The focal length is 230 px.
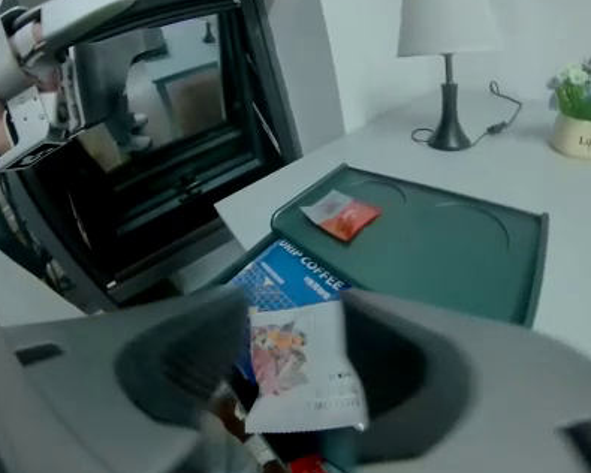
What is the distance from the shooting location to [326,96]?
0.56 meters

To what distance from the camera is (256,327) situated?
199mm

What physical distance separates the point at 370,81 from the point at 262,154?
66.5 cm

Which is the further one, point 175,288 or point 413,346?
point 175,288

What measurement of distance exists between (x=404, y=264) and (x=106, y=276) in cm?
93.8

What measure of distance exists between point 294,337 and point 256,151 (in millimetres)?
1045

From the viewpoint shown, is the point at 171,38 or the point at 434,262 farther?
the point at 171,38

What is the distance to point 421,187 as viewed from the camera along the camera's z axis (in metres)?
0.22

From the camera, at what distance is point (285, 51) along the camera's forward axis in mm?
563

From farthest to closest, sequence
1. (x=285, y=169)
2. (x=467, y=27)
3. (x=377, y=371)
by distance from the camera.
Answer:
1. (x=285, y=169)
2. (x=467, y=27)
3. (x=377, y=371)

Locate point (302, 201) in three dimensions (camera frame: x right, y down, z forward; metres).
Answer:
(0.009, -0.040, 0.258)

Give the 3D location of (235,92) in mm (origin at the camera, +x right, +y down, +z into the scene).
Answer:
(-286, -658, 878)

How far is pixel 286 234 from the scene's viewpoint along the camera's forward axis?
0.765 feet

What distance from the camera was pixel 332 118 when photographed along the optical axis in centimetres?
59.5

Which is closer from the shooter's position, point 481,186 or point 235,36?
point 481,186

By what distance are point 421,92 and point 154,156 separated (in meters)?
1.40

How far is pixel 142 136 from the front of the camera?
1.11m

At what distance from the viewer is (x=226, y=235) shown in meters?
0.87

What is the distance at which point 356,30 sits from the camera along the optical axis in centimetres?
43.9

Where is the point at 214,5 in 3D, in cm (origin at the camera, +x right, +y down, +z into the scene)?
(-25.6, -67.9, 42.7)

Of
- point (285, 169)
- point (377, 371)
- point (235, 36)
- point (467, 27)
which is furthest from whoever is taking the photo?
point (235, 36)

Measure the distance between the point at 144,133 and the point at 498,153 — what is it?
160.4cm

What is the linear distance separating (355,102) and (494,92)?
0.59 metres
